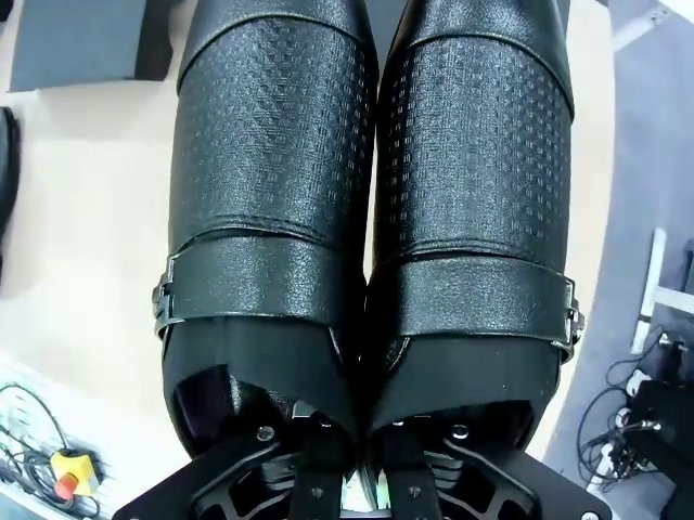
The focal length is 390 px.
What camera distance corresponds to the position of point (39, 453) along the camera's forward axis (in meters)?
0.553

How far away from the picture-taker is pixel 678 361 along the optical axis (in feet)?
3.869

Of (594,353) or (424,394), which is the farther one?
(594,353)

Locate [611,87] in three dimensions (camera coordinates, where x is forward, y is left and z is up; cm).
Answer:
(35.6, -31.2, 21.4)

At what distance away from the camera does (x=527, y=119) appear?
10.1cm

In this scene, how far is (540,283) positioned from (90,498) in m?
0.881

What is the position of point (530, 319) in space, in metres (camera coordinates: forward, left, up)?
(0.094, -0.047, -0.013)

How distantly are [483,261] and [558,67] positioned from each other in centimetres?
7.5

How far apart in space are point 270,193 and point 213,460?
0.071 meters

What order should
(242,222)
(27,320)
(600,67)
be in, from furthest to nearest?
(27,320) > (600,67) > (242,222)

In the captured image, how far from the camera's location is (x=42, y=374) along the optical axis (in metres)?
0.404

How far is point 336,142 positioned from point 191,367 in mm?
74

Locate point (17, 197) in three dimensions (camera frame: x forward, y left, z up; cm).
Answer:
(38.3, 43.7, 9.3)

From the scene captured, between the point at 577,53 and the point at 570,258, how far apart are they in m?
0.243

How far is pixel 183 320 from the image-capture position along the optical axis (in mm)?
100

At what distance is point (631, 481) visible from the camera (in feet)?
4.174

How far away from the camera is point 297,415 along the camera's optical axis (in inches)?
4.02

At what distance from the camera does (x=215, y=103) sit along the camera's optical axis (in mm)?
104

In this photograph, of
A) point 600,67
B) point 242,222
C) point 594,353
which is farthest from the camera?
point 594,353

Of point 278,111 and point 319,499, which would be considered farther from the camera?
point 278,111

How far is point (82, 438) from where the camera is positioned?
1.833 ft

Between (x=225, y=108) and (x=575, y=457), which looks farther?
(x=575, y=457)

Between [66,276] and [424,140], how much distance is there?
46.0 cm
